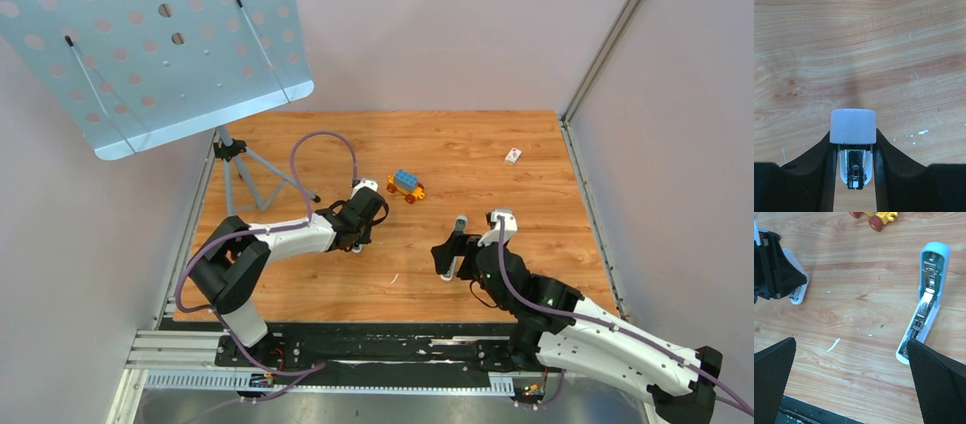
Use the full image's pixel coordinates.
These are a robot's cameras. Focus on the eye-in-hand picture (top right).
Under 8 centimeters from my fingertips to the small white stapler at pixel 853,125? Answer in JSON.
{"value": true}
